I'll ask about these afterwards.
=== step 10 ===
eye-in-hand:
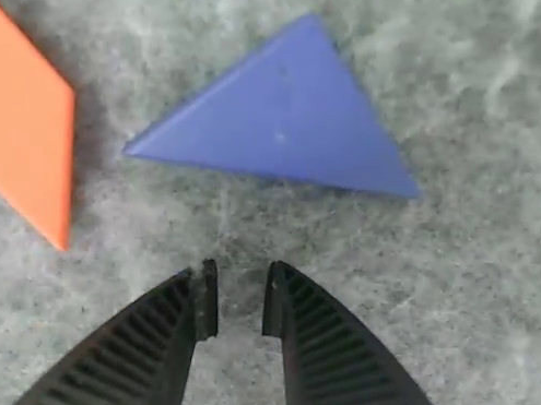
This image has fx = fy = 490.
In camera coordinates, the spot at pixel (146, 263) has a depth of 12.0 centimeters.
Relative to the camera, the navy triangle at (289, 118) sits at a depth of 10.1 centimeters.
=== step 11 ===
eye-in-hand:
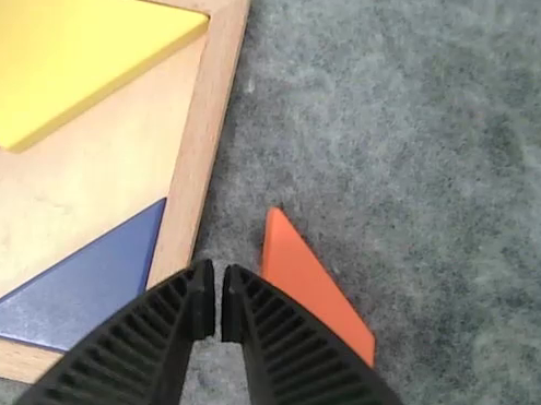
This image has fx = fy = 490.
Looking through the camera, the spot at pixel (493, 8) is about 15.8 centimeters away.
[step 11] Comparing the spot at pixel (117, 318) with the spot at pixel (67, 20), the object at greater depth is the spot at pixel (67, 20).
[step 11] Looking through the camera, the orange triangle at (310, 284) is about 14.2 centimeters away.
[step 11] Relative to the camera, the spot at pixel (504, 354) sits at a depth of 15.6 centimeters.
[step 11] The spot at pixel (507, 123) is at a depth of 15.7 centimeters.
